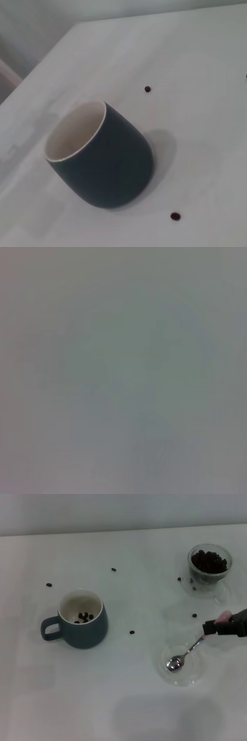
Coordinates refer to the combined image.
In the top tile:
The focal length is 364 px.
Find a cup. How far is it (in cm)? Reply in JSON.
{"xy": [100, 158], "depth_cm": 33.9}
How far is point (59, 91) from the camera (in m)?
0.662
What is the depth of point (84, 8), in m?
0.776
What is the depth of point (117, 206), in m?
0.385
